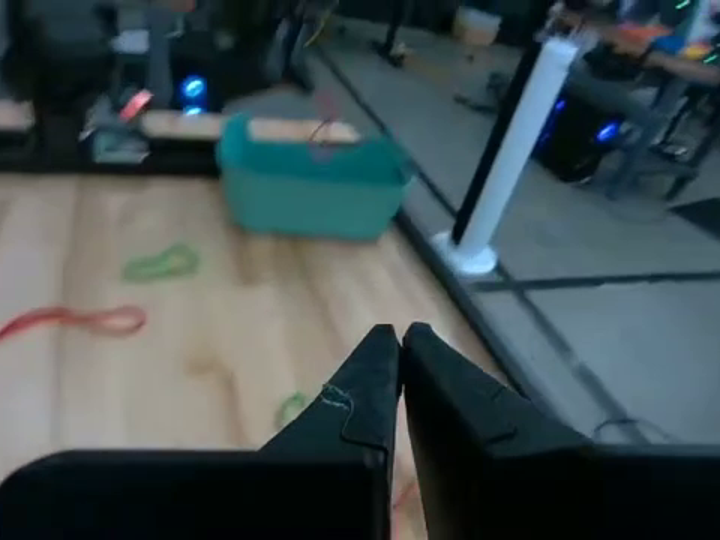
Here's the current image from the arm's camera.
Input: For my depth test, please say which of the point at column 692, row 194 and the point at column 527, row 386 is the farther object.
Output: the point at column 692, row 194
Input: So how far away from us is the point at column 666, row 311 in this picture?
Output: 211 centimeters
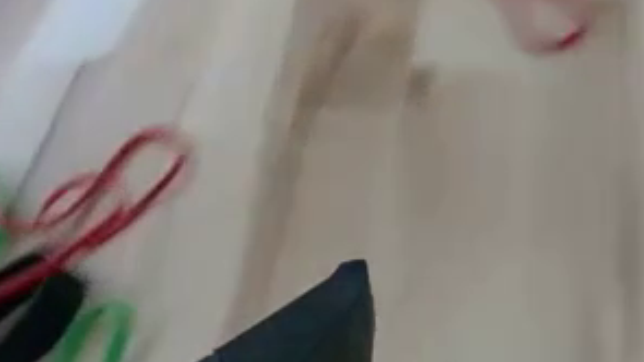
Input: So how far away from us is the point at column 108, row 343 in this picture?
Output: 25 centimeters
